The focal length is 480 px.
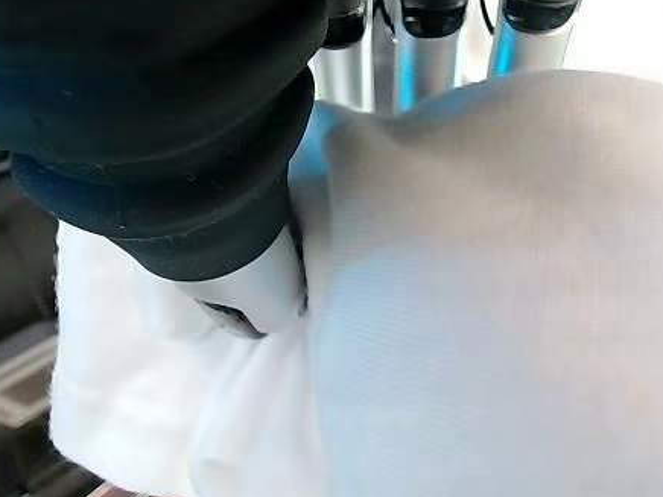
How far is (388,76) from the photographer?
0.16 m

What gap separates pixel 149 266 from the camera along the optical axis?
0.07 meters

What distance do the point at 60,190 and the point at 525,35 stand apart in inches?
4.60

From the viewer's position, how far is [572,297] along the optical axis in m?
0.09

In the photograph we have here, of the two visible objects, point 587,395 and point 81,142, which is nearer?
point 81,142

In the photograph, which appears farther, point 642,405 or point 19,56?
point 642,405

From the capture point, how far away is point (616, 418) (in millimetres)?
80

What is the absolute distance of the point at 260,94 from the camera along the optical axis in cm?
5.7

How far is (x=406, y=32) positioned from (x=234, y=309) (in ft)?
0.29

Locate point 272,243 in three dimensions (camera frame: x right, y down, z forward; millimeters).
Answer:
(-10, -1, 79)

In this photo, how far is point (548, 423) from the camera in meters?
0.08

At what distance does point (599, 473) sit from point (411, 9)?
106 mm

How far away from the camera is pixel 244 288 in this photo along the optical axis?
8.2 cm

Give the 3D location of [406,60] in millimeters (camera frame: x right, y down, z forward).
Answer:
(22, -54, 137)

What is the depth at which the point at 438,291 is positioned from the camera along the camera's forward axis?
0.293 feet

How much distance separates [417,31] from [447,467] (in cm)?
10.4

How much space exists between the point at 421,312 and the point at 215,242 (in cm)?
4.1

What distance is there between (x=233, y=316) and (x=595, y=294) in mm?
69

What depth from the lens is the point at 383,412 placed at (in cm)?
8.6

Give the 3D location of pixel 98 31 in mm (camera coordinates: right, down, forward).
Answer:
(-21, -20, 45)

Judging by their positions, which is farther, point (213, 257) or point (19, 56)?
point (213, 257)
